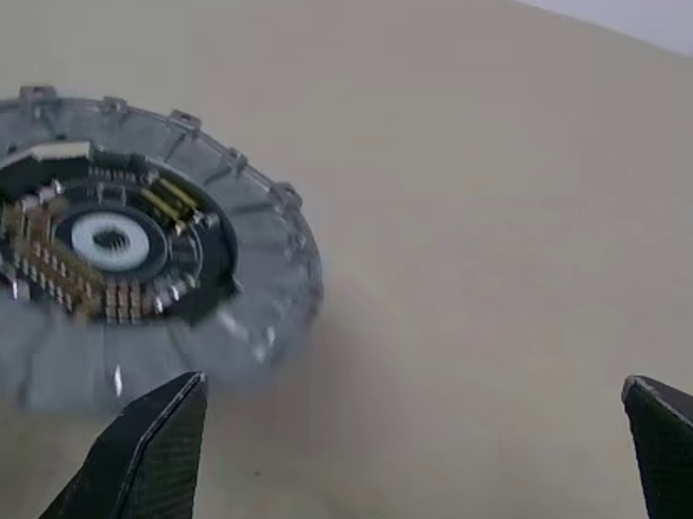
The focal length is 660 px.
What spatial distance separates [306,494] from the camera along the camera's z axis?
0.161m

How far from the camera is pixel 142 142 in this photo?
17.1cm

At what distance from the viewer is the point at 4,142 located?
157mm

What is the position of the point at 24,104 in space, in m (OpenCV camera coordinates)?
(-0.081, -0.039, 0.167)

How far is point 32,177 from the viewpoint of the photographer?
15.4cm

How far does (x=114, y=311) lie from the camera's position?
136 mm

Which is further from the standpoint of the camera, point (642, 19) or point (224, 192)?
point (642, 19)

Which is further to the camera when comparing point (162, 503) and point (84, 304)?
point (84, 304)

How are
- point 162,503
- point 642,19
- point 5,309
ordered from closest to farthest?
point 162,503, point 5,309, point 642,19

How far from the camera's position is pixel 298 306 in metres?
0.157

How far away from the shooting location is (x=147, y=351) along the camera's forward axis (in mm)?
132

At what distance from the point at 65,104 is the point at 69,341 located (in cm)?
7.3

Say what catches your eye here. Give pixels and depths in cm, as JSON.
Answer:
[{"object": "toothed disc", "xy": [84, 266], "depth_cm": 14.2}]

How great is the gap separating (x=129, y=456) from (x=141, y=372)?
0.056m

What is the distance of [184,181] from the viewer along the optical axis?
0.549ft

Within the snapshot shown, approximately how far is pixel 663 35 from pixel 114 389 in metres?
0.498

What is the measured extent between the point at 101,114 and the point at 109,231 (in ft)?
0.123

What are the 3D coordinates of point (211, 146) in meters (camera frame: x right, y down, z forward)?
(-0.036, -0.030, 0.179)
